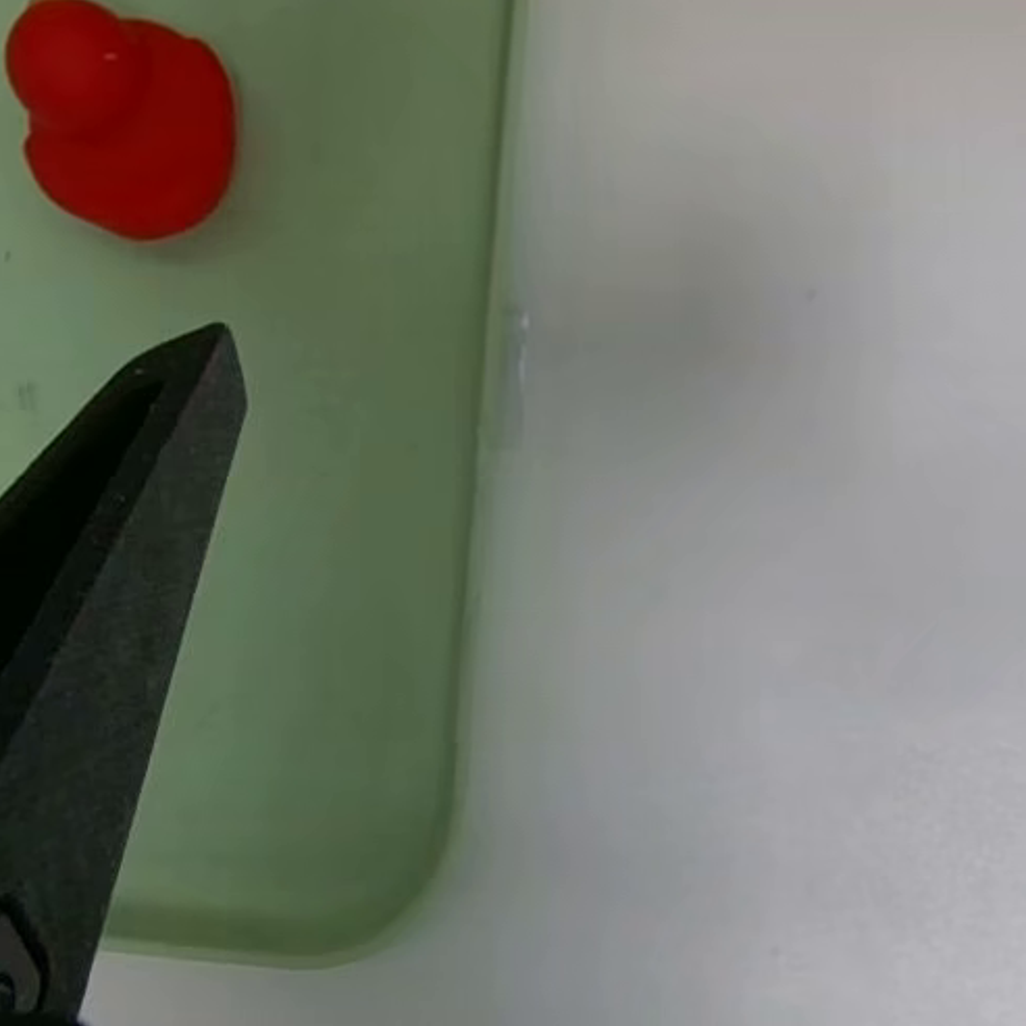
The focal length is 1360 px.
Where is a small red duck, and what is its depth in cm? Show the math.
Position in the image: (121, 86)
Opposite edges: (82, 218), (147, 21)
Span in pixels = √((147 − 82)² + (218 − 21)²) = 207 px
True span ≈ 4.4 cm
Depth = focal length × true span ÷ span in pixels = 1360 × 4.4 ÷ 207 = 28.9 cm
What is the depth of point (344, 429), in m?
0.299
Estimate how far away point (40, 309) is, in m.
0.305
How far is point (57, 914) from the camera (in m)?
0.080
